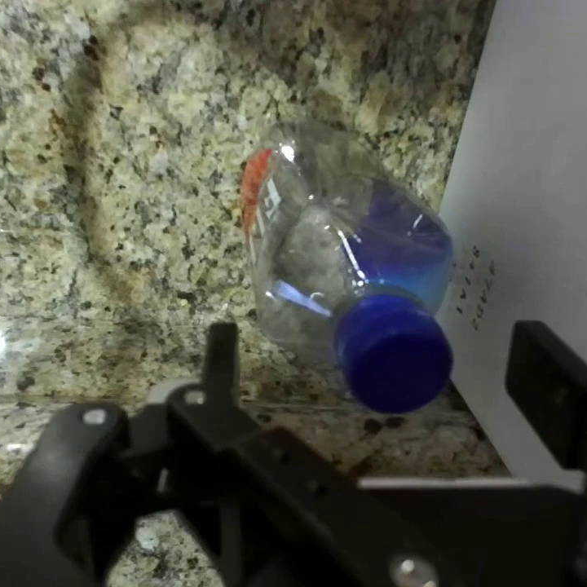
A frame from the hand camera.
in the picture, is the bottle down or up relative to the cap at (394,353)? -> up
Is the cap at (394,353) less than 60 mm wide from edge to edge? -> Yes.
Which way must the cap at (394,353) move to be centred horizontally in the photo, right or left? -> left
